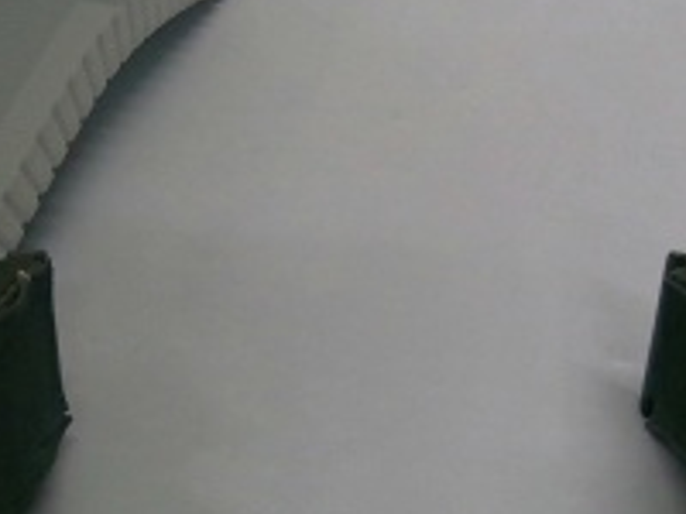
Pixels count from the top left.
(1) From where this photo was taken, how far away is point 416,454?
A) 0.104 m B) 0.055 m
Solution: A
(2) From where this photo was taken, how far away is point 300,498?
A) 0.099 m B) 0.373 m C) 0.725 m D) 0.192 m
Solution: A
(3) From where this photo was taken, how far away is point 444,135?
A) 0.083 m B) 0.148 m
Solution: B
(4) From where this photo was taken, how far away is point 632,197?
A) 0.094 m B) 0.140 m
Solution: B
